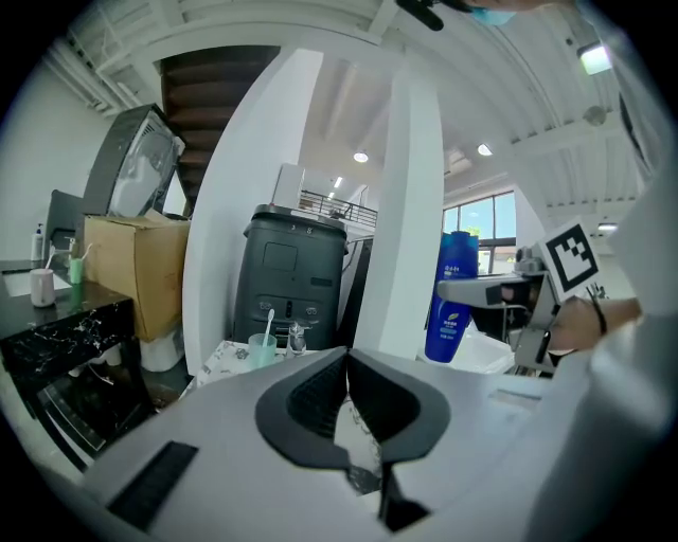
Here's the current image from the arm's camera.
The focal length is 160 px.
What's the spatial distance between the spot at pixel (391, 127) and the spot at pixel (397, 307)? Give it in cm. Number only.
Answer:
98.9
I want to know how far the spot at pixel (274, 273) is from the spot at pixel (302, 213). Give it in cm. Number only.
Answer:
31.4
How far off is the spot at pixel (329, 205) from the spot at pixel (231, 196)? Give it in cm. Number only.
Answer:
582.7
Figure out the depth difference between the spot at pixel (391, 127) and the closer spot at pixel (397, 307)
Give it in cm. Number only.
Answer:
15.6
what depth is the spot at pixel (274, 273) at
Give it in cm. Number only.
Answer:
73.7
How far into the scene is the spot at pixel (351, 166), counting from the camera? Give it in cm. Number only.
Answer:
503.4
